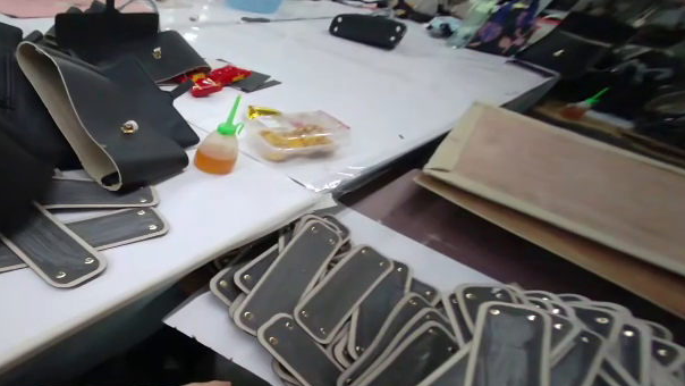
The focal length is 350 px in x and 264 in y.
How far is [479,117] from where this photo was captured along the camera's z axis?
3.735ft

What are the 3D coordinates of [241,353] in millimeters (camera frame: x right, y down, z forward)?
(-102, 250, 386)

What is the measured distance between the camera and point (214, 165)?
20.57 inches

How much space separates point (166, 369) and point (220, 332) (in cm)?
67.7

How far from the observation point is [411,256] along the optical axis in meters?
0.686

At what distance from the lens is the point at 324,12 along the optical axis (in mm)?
1762

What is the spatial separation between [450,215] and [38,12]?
1196 millimetres

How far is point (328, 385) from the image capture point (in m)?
0.397

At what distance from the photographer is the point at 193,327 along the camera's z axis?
0.383 m

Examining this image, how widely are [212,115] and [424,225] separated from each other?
49.2 cm

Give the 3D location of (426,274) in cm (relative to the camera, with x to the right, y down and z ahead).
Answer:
(12.4, 17.5, 66.6)

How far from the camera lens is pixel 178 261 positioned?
366 mm

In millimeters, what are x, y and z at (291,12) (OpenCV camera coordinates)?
(-216, -918, 1586)

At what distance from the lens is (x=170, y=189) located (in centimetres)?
45.6

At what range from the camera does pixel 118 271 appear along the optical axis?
30.6 centimetres

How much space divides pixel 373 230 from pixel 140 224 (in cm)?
43.0
